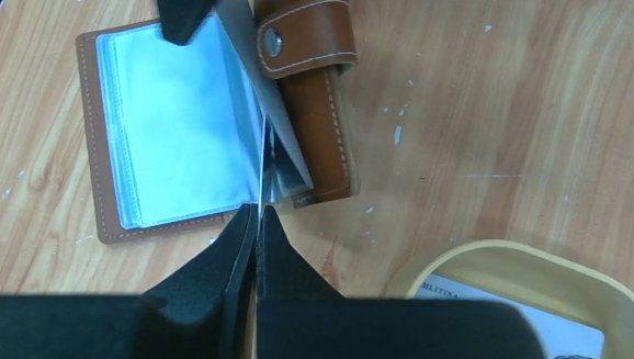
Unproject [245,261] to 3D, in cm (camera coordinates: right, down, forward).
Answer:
(-1.5, 1.7, 9.6)

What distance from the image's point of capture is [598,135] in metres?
0.23

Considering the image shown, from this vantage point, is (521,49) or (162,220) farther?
(521,49)

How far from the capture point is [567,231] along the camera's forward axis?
230mm

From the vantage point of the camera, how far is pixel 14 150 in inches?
8.56

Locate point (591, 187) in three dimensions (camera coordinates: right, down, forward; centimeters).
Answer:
(12.8, 0.3, 23.2)

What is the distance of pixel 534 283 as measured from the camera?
0.720 ft

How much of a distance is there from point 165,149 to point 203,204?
0.03 m

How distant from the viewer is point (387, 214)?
0.23 meters

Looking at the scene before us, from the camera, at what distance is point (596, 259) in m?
0.23

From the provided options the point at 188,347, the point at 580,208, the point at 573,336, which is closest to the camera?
the point at 188,347

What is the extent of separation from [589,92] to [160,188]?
21.0 cm

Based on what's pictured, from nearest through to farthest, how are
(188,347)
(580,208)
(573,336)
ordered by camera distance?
(188,347) → (573,336) → (580,208)

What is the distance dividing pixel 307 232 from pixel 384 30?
106mm

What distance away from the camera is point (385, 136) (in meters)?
0.23

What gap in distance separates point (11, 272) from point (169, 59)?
0.13m

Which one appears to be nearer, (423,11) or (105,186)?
(105,186)

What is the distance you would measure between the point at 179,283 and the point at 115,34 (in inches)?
7.07

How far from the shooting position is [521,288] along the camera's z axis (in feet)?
0.73

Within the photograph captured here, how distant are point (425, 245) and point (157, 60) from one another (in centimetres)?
15.5

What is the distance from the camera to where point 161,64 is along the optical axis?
22.2 centimetres

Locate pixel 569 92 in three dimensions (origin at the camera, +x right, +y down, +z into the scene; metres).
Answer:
(0.121, -0.042, 0.236)
